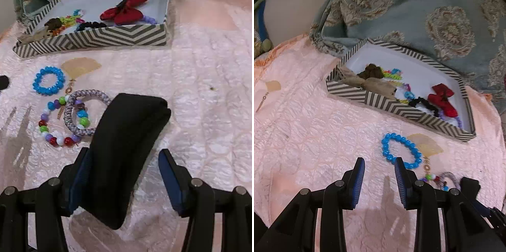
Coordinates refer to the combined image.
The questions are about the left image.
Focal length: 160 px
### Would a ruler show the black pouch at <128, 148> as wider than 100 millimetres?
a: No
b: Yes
a

